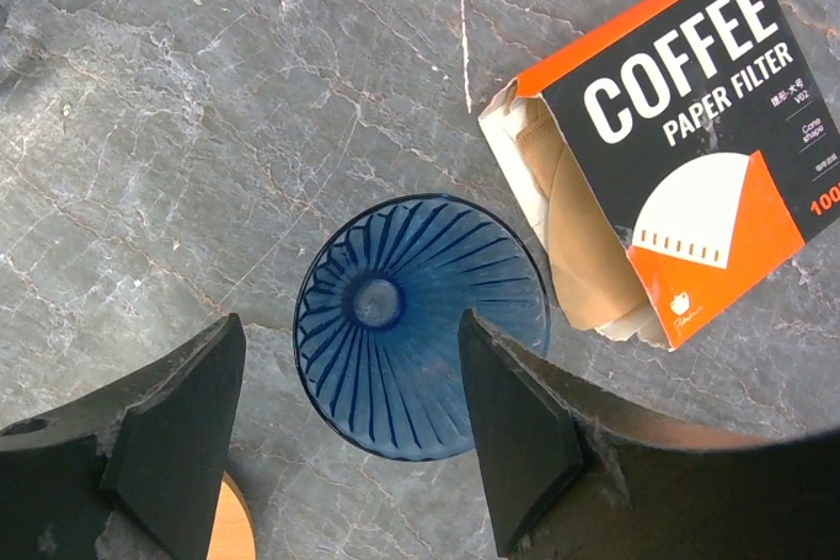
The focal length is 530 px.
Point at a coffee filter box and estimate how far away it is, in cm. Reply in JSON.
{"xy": [686, 154], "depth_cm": 23.2}
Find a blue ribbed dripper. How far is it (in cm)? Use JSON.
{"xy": [421, 325], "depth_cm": 25.0}
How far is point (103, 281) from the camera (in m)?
0.24
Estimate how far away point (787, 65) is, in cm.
24.1
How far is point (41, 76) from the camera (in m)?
0.22
